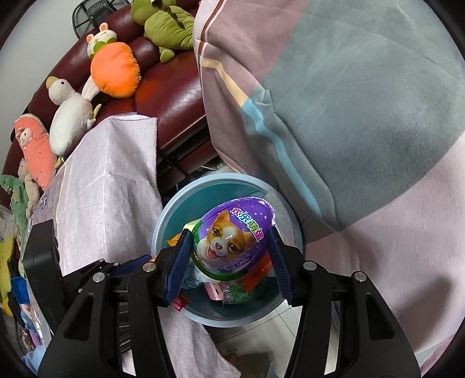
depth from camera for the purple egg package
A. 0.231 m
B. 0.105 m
B.
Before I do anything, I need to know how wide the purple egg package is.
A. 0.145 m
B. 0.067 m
B.
